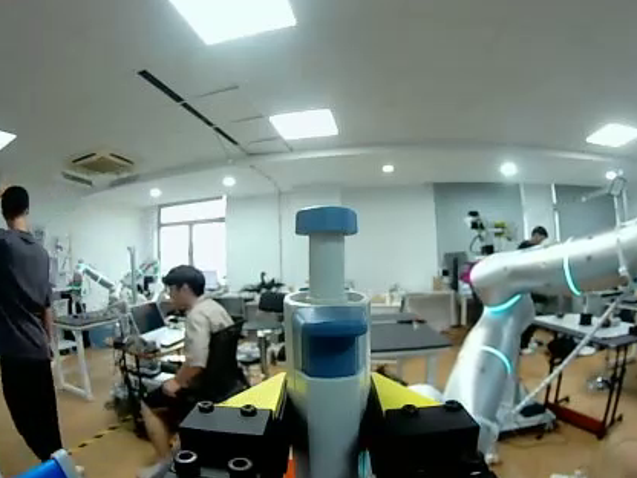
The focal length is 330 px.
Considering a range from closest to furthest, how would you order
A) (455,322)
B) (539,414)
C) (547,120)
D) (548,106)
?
1. (539,414)
2. (548,106)
3. (547,120)
4. (455,322)

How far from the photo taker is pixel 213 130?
3168 millimetres

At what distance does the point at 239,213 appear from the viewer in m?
5.613

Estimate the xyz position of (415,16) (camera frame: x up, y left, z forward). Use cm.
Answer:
(135.9, -57.2, 157.0)

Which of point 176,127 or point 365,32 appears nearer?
point 365,32

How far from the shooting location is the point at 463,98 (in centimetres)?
257.4

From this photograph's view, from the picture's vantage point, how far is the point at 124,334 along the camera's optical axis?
2.391 metres

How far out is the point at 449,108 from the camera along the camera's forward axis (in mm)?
2791

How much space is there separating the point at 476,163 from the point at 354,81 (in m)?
2.585

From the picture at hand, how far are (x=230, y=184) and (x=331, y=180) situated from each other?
62.73 inches

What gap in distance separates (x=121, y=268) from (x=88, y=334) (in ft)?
4.764

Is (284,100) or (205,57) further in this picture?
(284,100)

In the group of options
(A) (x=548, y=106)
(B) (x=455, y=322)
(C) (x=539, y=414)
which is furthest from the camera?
(B) (x=455, y=322)

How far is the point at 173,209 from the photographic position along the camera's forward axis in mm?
5772

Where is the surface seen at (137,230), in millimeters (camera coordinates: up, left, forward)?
(198, 3512, 5616)

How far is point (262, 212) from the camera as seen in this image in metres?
5.558

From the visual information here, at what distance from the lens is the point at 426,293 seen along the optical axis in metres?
4.707

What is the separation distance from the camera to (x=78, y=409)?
6.528 ft

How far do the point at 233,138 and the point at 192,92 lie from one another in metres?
1.105

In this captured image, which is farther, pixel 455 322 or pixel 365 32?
pixel 455 322

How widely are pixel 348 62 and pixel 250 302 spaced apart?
3384 mm

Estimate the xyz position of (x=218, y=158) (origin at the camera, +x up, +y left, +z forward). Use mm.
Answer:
(1068, 1322, 4074)

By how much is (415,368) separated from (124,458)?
2.968 meters
